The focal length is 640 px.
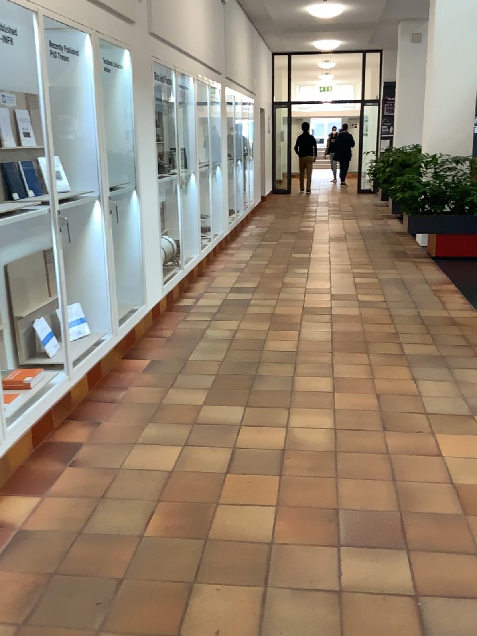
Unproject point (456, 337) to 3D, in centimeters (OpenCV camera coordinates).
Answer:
(164, 15, 476)

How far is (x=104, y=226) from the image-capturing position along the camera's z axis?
4470 mm

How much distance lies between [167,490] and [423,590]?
45.5 inches

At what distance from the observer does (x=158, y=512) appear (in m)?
2.68

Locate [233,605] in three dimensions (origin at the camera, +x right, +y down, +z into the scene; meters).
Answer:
(-0.02, 0.94, 2.13)

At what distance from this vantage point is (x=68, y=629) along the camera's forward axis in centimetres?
207

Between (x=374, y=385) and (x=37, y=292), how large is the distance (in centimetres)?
212

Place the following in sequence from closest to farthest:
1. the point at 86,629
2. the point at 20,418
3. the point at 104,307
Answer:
the point at 86,629 < the point at 20,418 < the point at 104,307

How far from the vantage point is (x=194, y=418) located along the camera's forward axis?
3.56 metres

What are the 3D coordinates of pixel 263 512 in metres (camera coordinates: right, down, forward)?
(0.10, 0.80, 2.66)

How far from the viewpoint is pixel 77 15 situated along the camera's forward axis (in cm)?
358

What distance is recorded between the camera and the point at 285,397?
12.5 feet

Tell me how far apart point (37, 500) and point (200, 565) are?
2.80 ft

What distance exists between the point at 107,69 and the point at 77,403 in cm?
238

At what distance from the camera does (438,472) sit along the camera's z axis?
2906 mm

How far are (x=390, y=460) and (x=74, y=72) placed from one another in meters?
2.98

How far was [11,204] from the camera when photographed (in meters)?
3.20

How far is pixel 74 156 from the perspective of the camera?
161 inches

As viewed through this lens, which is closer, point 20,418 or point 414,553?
point 414,553

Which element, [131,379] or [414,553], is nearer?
[414,553]

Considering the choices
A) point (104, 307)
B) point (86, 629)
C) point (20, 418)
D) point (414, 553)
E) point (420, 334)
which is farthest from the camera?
point (420, 334)

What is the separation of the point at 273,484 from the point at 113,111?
304 cm

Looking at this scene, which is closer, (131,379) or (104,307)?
(131,379)
